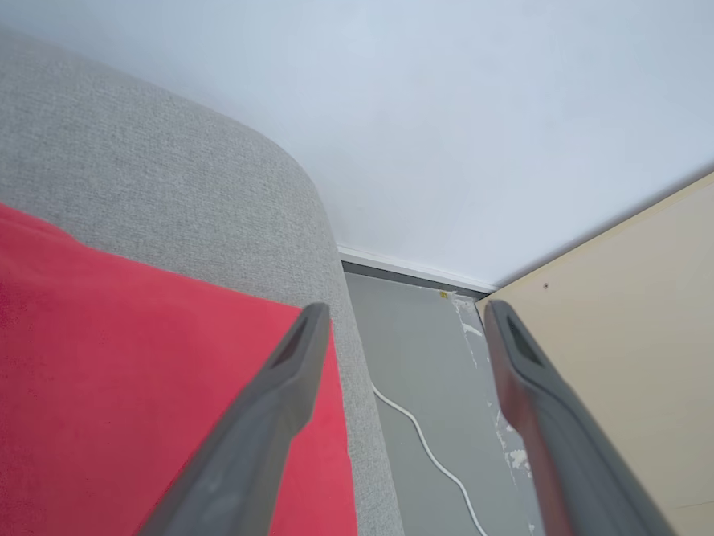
Distance of the surface at (282, 20) from the lens?

The distance from the camera to the surface at (282, 20) is 394 mm.

I wonder if the surface at (440, 161) is further away from the camera than the surface at (693, 276). (Y/N)

N.

When you look at this picture and think about how far things are from the camera, which would you say is nearer, the surface at (279, 263) or the surface at (433, 261)?

Between the surface at (279, 263) and the surface at (433, 261), the one more in the foreground is the surface at (279, 263).

Which of the surface at (544, 108) and the surface at (246, 178) is at the front, depth-wise?

From the camera's viewpoint, the closer of the surface at (544, 108) and the surface at (246, 178) is the surface at (246, 178).

If you measured straight from the surface at (433, 261) to the surface at (279, 263) with a ruler, what would you get?

A string stretched from the surface at (433, 261) to the surface at (279, 263) would measure 571 mm.

How far are the surface at (246, 178) and the surface at (440, 161) from each other?

Straight-line distance, the surface at (246, 178) to the surface at (440, 161): 339 mm.

